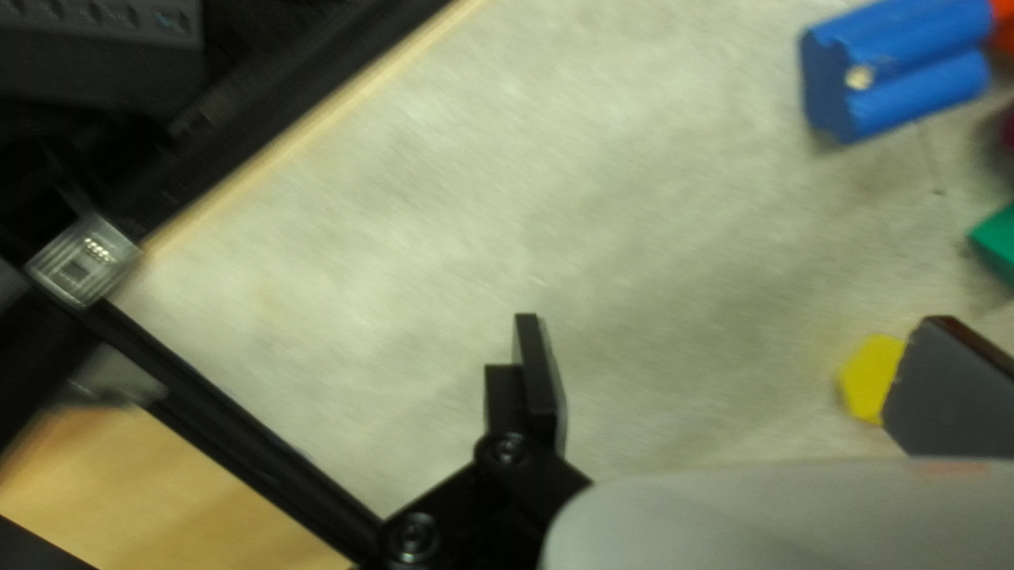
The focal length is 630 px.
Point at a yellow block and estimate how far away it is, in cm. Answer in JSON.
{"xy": [871, 367], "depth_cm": 29.4}
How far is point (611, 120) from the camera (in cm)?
23.7
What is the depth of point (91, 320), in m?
0.256
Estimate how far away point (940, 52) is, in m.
0.196
